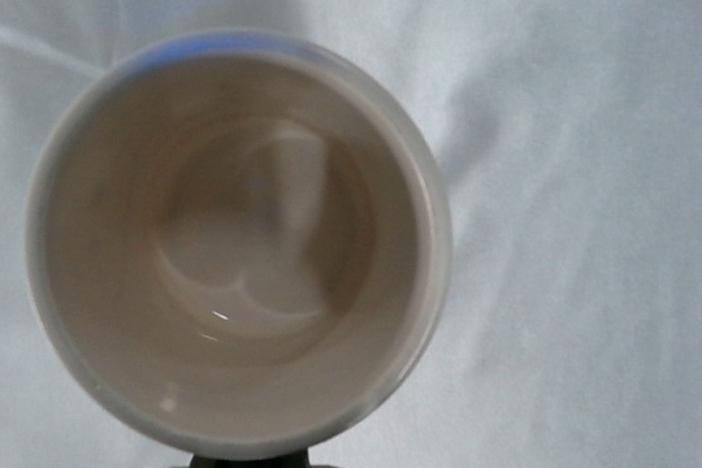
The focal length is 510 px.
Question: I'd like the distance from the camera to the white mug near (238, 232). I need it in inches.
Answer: 7.7 in.

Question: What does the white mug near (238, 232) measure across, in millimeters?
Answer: It measures about 107 mm.

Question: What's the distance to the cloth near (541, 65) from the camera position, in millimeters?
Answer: It's roughly 238 mm from the lens.

